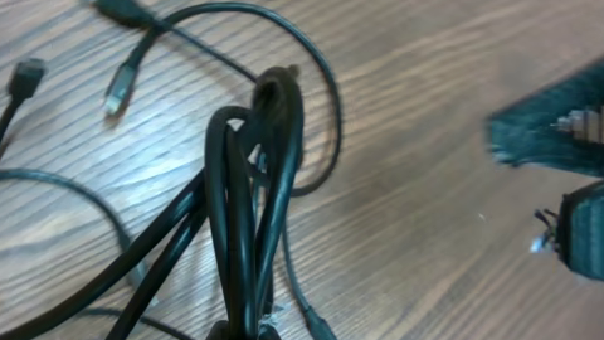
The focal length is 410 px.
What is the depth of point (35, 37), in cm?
24.0
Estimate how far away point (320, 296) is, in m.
0.267
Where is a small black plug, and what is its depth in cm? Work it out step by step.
Position in the image: (28, 72)
Edges: (16, 98), (35, 58)
Size in pixels = sqrt((35 - 16)^2 + (98 - 58)^2) = 44 px
Actual size: about 2.6 cm
Depth = focal length * actual size / size in pixels = 410 * 2.6 / 44 = 24.2 cm
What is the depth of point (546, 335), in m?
0.310
